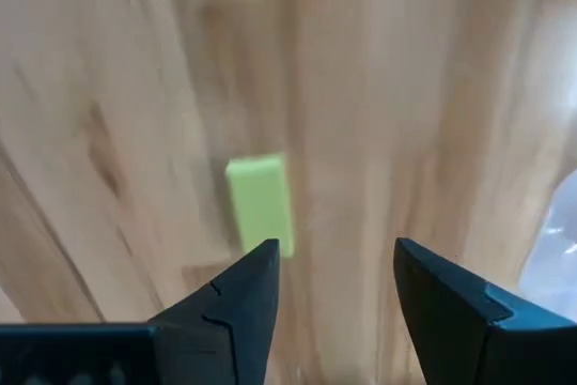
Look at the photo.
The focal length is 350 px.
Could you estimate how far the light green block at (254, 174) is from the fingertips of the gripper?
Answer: The gap between the jaw tips and the light green block is about 0.088 meters.
